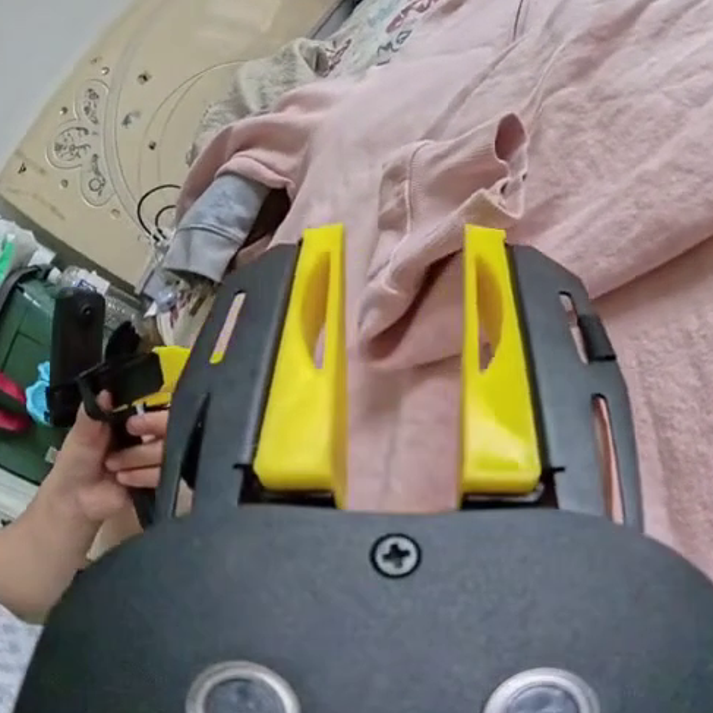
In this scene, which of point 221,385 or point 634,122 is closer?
point 221,385

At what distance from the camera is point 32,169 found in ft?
3.319

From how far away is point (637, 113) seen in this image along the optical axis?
0.154 metres

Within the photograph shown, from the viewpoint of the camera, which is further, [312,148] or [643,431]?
[312,148]

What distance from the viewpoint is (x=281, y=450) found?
2.80 inches

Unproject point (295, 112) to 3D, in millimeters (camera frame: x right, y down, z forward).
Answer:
(-104, -371, 562)

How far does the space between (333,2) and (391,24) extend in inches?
32.96

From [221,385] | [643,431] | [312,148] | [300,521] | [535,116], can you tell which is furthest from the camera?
[312,148]

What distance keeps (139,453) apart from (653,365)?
0.316 m

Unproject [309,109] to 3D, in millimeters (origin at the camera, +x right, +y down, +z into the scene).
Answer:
(-79, -369, 551)

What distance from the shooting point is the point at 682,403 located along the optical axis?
12.0cm

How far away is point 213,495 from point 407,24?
2.653ft

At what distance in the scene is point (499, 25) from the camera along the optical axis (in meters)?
0.294

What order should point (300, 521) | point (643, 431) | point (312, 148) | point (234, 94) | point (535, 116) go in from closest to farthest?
point (300, 521), point (643, 431), point (535, 116), point (312, 148), point (234, 94)

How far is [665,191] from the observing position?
138 millimetres

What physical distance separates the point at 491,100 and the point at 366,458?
10.34 inches

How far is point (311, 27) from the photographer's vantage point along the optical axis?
117.0 cm

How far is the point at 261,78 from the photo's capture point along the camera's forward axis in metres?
0.928

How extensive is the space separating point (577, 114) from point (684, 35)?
0.278 ft

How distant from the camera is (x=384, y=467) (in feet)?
0.750

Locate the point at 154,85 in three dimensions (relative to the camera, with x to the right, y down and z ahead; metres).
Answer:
(-0.689, -0.819, 1.060)

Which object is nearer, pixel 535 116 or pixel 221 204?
pixel 535 116

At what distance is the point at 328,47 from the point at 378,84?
2.204ft
